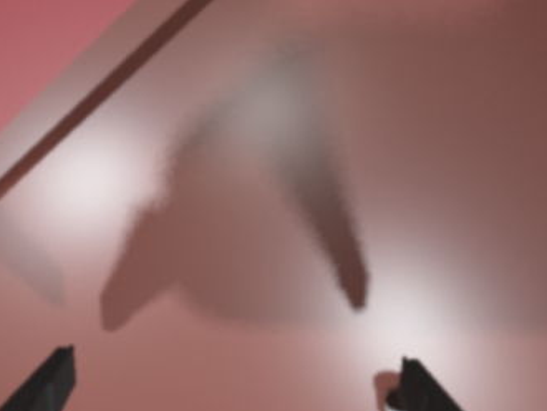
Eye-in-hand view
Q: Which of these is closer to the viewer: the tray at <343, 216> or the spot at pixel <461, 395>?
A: tray at <343, 216>
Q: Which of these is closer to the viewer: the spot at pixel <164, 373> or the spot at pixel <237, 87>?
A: spot at pixel <237, 87>
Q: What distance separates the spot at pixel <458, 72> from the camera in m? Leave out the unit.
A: 0.128
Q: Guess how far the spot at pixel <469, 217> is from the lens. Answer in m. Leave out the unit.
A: 0.142
